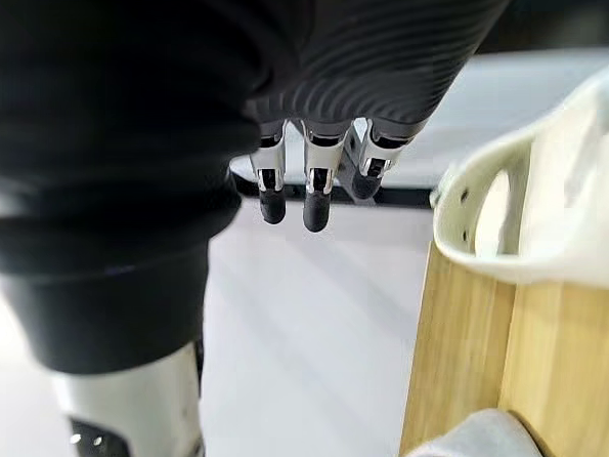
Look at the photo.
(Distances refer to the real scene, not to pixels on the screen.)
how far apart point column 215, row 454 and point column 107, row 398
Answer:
51.6 centimeters.
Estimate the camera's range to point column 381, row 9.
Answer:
4.7 centimeters.
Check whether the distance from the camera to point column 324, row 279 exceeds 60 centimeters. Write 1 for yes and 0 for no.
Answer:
0
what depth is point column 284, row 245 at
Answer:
44.5 centimeters.
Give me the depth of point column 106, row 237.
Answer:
4.3 centimeters.
